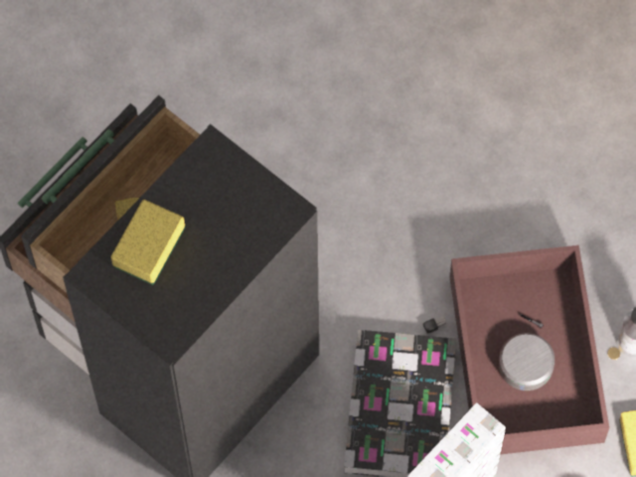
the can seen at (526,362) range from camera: 386 centimetres
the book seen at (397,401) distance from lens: 385 centimetres
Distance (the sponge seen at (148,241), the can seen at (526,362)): 79 centimetres
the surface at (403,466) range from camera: 381 centimetres
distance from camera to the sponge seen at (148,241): 333 centimetres
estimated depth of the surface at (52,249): 345 centimetres
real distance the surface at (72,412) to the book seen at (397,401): 50 centimetres
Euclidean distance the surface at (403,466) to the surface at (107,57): 85 centimetres
